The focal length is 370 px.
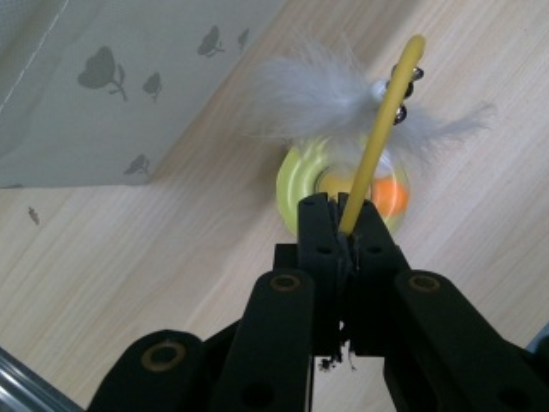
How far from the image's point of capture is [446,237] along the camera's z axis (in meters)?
0.286

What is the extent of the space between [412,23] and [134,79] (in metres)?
0.209

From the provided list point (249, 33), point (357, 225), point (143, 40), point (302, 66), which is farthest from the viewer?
point (302, 66)

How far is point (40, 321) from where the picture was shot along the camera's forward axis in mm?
327

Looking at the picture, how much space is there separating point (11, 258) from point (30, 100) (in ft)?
0.802

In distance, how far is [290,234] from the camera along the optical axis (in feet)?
0.978

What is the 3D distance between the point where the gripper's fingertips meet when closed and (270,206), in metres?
0.186

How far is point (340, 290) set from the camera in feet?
0.290

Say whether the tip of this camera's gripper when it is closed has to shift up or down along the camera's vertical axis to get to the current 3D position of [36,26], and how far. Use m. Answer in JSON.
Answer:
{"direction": "up", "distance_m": 0.062}

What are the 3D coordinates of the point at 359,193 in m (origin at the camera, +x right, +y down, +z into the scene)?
(0.024, -0.004, 0.104)

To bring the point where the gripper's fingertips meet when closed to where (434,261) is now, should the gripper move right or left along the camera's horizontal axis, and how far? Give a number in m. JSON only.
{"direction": "right", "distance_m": 0.110}

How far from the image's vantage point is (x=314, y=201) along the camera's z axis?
14.0cm

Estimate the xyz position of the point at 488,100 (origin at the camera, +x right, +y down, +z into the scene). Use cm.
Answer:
(16.3, -8.1, 27.2)

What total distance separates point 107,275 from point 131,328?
0.049 metres

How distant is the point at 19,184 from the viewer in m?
0.176

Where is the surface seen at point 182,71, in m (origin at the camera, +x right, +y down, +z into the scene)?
(-0.052, -0.077, 0.217)

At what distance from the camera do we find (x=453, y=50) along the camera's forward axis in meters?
0.272

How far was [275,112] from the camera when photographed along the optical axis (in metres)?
0.289

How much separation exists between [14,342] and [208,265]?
0.183 meters

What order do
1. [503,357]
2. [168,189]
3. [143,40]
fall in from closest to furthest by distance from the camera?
[503,357]
[143,40]
[168,189]

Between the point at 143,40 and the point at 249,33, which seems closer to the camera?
the point at 143,40

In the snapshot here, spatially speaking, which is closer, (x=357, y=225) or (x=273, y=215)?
(x=357, y=225)

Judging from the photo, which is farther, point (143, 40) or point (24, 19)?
point (143, 40)

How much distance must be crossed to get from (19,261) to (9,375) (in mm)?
957

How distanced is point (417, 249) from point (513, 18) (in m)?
0.189

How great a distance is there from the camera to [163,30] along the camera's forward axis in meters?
0.173

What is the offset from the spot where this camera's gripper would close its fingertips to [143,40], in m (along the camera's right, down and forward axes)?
(-0.074, -0.079, 0.053)
